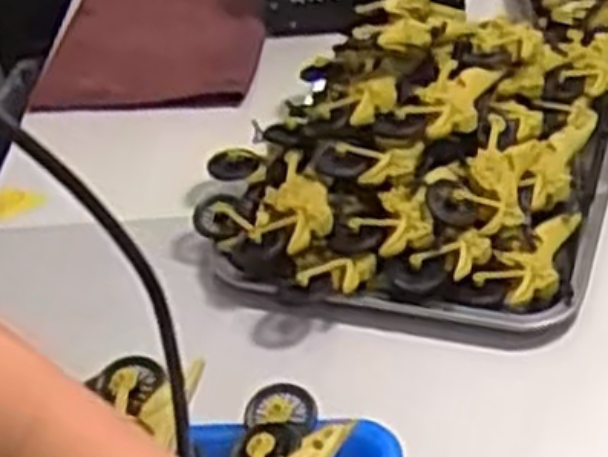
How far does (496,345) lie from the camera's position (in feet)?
2.304

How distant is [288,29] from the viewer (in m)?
1.037

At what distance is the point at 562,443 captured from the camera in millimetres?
639

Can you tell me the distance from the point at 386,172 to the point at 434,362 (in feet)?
0.447

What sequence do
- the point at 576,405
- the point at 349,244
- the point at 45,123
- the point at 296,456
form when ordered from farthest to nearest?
1. the point at 45,123
2. the point at 349,244
3. the point at 576,405
4. the point at 296,456

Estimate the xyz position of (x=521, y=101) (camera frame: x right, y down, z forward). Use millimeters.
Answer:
(165, -97, 826)

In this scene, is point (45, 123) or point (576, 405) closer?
point (576, 405)

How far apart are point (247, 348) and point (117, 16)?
472 millimetres

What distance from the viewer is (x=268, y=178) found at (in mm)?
816

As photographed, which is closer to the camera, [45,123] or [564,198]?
[564,198]

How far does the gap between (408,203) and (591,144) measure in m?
0.171

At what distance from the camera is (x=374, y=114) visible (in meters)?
0.774

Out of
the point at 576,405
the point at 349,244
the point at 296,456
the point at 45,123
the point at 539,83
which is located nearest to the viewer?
the point at 296,456

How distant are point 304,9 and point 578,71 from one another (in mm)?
280

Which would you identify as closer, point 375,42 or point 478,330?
point 478,330

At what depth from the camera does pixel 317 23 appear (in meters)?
1.023

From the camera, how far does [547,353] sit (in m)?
0.696

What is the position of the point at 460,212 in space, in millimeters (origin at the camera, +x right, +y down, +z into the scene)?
(104, -11, 730)

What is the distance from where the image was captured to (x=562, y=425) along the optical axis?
651 mm

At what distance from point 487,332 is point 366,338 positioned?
0.083 meters

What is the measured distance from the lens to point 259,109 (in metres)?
0.917

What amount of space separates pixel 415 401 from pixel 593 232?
0.594 feet

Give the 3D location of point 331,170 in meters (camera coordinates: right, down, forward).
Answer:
(0.019, -0.040, 0.771)
